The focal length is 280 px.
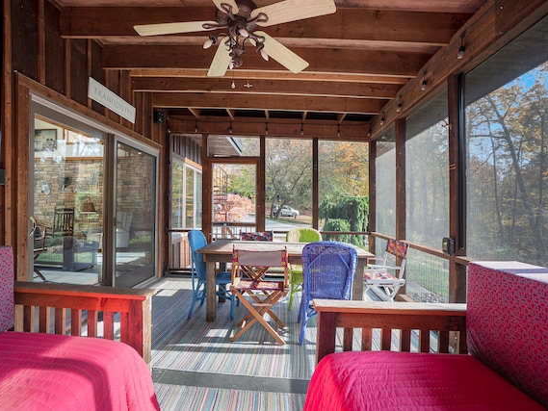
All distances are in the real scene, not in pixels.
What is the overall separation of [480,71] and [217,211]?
4.18 meters

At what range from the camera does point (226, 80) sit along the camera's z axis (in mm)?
4016

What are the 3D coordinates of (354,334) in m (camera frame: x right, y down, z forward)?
(0.81, 1.29, 2.83)

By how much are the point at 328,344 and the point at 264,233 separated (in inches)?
110

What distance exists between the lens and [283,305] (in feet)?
12.0

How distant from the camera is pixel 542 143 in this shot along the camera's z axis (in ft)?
5.90

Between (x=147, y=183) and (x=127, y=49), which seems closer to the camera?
(x=127, y=49)

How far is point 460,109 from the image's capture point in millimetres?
2623

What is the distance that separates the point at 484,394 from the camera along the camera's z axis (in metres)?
1.07

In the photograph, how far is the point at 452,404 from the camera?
3.30 feet

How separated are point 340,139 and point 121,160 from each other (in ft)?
12.1

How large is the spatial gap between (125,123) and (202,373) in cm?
327

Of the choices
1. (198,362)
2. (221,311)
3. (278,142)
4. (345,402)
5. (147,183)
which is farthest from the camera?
(278,142)

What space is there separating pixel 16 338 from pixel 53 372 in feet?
1.72

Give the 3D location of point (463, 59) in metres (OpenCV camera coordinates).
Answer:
(1.68, -1.29, 2.51)

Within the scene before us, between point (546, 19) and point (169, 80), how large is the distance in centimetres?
402

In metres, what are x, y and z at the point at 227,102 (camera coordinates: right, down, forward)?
(-0.74, -1.66, 4.53)

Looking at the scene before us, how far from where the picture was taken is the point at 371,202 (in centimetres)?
510

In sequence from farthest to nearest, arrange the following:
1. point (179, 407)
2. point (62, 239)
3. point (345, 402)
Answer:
point (62, 239), point (179, 407), point (345, 402)

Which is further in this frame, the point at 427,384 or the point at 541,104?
the point at 541,104

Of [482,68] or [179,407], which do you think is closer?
[179,407]

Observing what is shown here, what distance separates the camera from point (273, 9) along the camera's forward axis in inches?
72.6

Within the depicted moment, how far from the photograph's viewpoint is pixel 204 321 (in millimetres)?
3092
